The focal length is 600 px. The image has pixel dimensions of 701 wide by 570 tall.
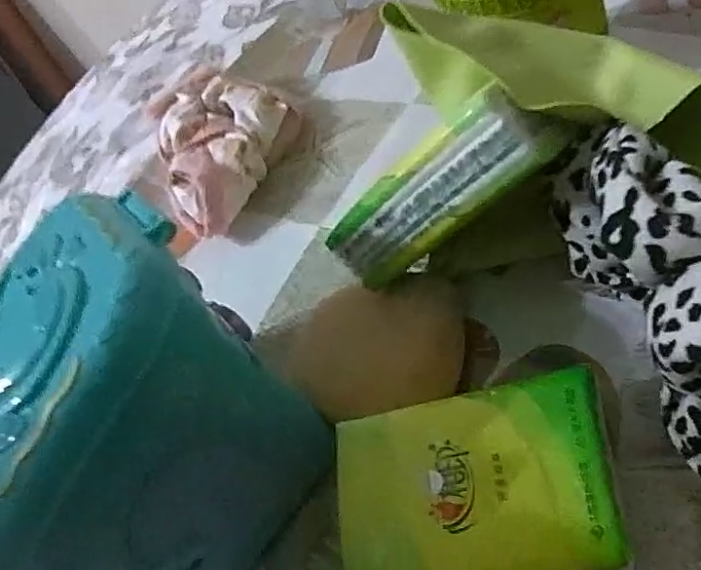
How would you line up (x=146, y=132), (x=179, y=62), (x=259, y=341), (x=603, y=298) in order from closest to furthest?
(x=603, y=298), (x=259, y=341), (x=146, y=132), (x=179, y=62)

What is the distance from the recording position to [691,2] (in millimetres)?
213

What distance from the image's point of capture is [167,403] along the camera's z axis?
11.3 centimetres

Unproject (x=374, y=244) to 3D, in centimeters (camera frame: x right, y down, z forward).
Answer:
(0.6, -1.1, 15.6)

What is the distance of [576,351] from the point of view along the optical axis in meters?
0.15

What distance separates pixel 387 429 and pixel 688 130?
0.373 ft

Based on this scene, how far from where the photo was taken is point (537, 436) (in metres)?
0.12

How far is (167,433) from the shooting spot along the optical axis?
0.379 ft

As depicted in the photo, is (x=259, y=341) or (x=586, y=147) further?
(x=259, y=341)

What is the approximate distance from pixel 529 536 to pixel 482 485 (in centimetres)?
1.5

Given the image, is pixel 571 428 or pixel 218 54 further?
pixel 218 54

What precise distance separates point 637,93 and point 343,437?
0.12 m

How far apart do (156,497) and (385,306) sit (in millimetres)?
80

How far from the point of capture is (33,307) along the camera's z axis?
0.12 m

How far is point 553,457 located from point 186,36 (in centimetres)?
43.9

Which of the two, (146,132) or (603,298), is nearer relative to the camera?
(603,298)

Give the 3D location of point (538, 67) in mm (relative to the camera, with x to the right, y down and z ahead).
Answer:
(45, -58, 144)

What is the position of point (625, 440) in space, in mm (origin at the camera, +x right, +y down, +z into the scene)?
(66, 37, 129)

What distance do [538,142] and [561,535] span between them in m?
0.08

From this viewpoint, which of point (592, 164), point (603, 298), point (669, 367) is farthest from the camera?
point (603, 298)

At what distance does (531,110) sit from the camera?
12.6 cm

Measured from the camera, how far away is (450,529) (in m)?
0.12

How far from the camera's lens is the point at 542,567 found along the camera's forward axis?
103mm
